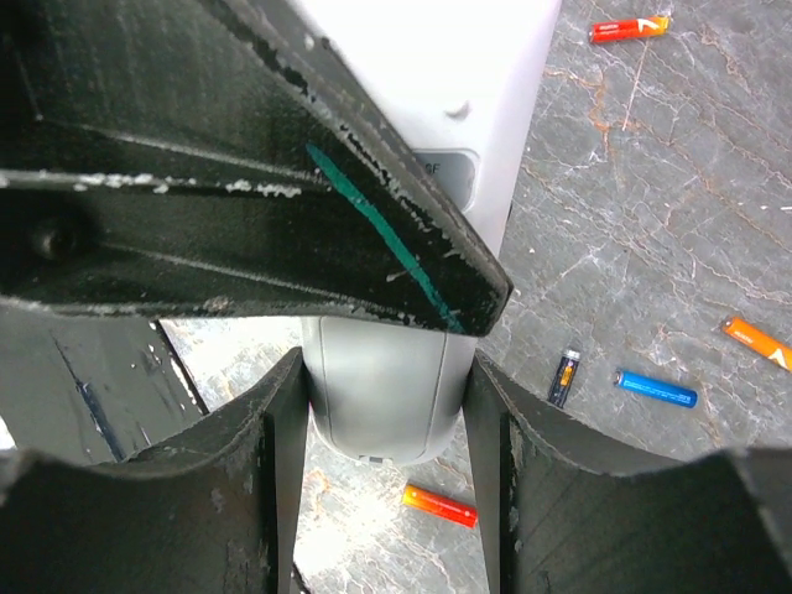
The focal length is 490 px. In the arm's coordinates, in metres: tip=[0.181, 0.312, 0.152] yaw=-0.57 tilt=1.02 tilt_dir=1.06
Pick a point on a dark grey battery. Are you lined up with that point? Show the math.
Dark grey battery: pixel (564, 374)
Where the gripper would land, going straight down: (386, 356)
Offset right in the image ≈ 0.086 m
Offset up in the image ≈ -0.009 m
Image right, in the arm's axes = (cos(yaw), sin(yaw)) = (cos(-0.57), sin(-0.57)) = (0.842, -0.540)
Image up, in the arm's axes = (-sin(yaw), cos(yaw)) = (0.540, 0.842)
Move = offset right × image right + offset up × image up = 0.086 × (0.842, -0.540) + (-0.009) × (0.540, 0.842) = (0.068, -0.054) m
Goal = tip + move = (0.181, 0.312) + (0.068, -0.054) = (0.249, 0.258) m
Length of the move = √(0.068² + (-0.054)²) = 0.087 m
Lined up (within 0.02 m)? 0.087 ≥ 0.02, so no
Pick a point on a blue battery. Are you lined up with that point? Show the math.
Blue battery: pixel (634, 383)
Where the gripper would land, going straight down: (386, 356)
Offset right in the image ≈ 0.123 m
Offset up in the image ≈ -0.015 m
Image right, in the arm's axes = (cos(yaw), sin(yaw)) = (cos(-0.57), sin(-0.57)) = (0.842, -0.540)
Image up, in the arm's axes = (-sin(yaw), cos(yaw)) = (0.540, 0.842)
Move = offset right × image right + offset up × image up = 0.123 × (0.842, -0.540) + (-0.015) × (0.540, 0.842) = (0.095, -0.079) m
Goal = tip + move = (0.181, 0.312) + (0.095, -0.079) = (0.276, 0.233) m
Length of the move = √(0.095² + (-0.079)²) = 0.124 m
Lined up (within 0.02 m)? 0.124 ≥ 0.02, so no
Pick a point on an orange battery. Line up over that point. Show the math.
Orange battery: pixel (738, 328)
Where the gripper would land, going straight down: (386, 356)
Offset right in the image ≈ 0.180 m
Offset up in the image ≈ 0.014 m
Image right, in the arm's axes = (cos(yaw), sin(yaw)) = (cos(-0.57), sin(-0.57)) = (0.842, -0.540)
Image up, in the arm's axes = (-sin(yaw), cos(yaw)) = (0.540, 0.842)
Move = offset right × image right + offset up × image up = 0.180 × (0.842, -0.540) + 0.014 × (0.540, 0.842) = (0.159, -0.085) m
Goal = tip + move = (0.181, 0.312) + (0.159, -0.085) = (0.340, 0.227) m
Length of the move = √(0.159² + (-0.085)²) = 0.180 m
Already lined up (within 0.02 m)? 0.180 ≥ 0.02, so no
